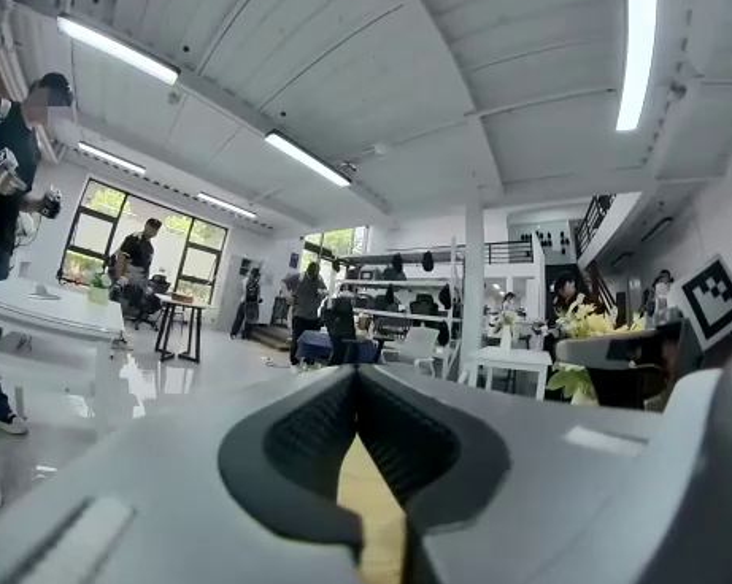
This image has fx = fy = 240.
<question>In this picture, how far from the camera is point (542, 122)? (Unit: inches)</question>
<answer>68.6 inches</answer>
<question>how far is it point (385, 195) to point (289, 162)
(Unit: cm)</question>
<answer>167.8 centimetres</answer>
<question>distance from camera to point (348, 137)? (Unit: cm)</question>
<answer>241.8 centimetres</answer>
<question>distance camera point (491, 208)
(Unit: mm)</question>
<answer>3277 millimetres</answer>
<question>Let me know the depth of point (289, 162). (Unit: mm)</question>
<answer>3024 millimetres</answer>
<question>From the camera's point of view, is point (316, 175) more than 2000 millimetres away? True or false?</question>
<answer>true</answer>
